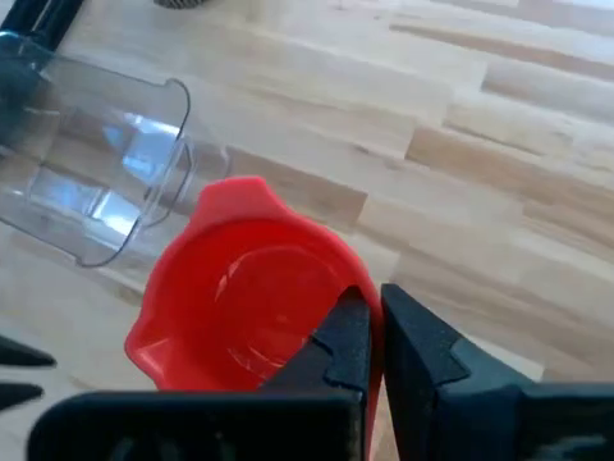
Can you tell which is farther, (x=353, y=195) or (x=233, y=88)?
(x=233, y=88)

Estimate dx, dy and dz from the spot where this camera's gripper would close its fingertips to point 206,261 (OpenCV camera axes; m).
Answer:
(-0.046, -0.010, 0.011)

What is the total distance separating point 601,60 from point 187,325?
44.3 centimetres

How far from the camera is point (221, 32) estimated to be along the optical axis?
0.491 meters

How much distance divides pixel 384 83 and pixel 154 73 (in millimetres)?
274

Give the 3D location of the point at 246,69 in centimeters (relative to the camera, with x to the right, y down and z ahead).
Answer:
(-6.7, -18.0, 47.0)

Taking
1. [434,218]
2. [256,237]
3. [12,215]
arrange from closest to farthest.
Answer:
1. [256,237]
2. [434,218]
3. [12,215]

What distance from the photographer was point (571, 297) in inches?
13.09

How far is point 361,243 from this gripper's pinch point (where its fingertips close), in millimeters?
283

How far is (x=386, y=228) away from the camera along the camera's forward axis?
38.7 centimetres

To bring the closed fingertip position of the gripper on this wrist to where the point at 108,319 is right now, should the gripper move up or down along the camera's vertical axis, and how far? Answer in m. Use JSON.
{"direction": "down", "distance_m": 0.072}

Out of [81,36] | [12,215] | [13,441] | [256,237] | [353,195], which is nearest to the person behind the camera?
[256,237]

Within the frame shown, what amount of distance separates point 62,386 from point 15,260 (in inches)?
6.14

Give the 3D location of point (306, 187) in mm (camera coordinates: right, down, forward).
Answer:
(0, -43, 417)

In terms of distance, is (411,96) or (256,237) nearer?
(256,237)

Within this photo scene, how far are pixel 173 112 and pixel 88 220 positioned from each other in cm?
15.3

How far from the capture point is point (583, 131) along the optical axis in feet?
1.182

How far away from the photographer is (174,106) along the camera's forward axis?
0.483 metres

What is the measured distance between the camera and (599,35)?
37.6 cm

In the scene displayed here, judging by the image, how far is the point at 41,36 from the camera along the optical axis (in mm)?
544

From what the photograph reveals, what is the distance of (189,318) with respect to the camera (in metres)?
0.119

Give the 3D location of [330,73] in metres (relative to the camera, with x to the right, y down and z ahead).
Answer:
(0.026, -0.167, 0.441)

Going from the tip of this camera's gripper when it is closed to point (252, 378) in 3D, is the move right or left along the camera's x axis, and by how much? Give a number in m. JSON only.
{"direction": "left", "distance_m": 0.034}

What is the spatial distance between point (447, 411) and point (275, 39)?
48.2cm

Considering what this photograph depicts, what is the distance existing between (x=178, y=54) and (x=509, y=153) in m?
0.388

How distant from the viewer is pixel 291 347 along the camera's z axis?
12.5 centimetres

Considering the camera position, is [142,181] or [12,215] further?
[12,215]
